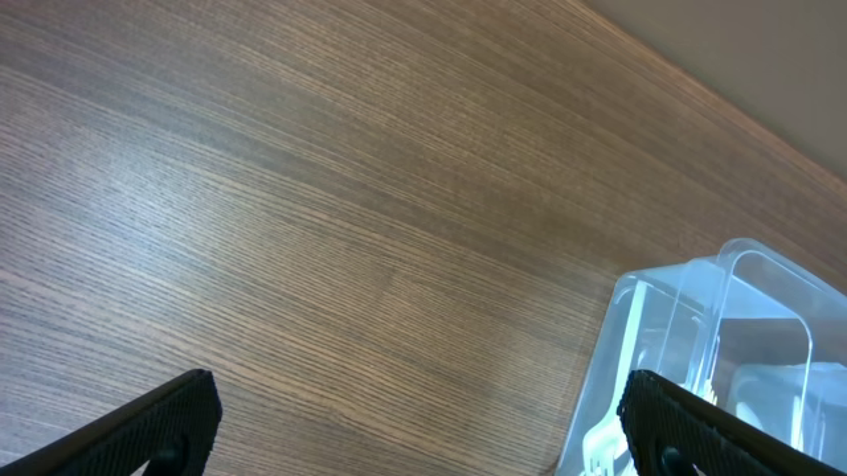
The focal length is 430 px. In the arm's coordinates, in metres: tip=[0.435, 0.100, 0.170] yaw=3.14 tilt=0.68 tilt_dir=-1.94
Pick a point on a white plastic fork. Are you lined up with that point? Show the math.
White plastic fork: at (604, 436)
Where the gripper would land if it went straight down: (339, 340)
Offset right in the image ≈ 0.193 m
Offset up in the image ≈ -0.071 m
Image right, in the arm's axes = (cos(yaw), sin(yaw)) = (cos(3.14), sin(3.14)) = (-1.000, 0.002)
Image up, in the arm's axes = (-sin(yaw), cos(yaw)) = (-0.002, -1.000)
Move = offset right · image right + offset up · image up = 0.193 · (-1.000, 0.002) + (-0.071) · (-0.002, -1.000) = (-0.193, 0.071) m
New position = tip + move = (0.435, 0.100) + (-0.193, 0.071) = (0.242, 0.171) m
Length of the move = √((-0.193)² + 0.071²) = 0.206 m
Lined up (within 0.02 m)? 0.206 ≥ 0.02, so no
